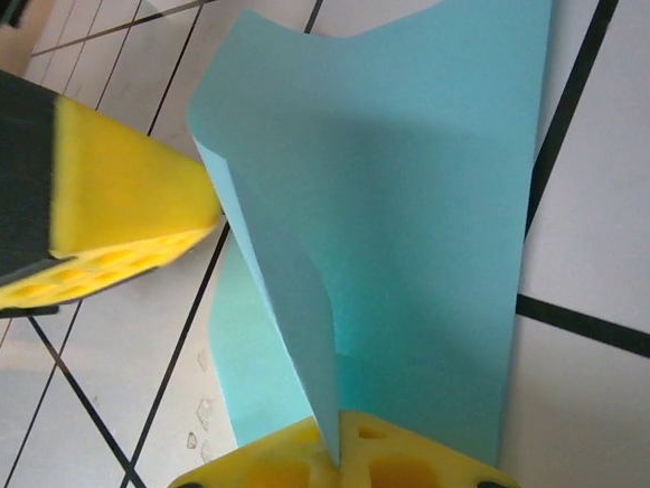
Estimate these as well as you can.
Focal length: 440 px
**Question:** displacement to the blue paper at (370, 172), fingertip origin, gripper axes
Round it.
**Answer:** Estimate: 0 inches right, 2 inches up and 2 inches forward.

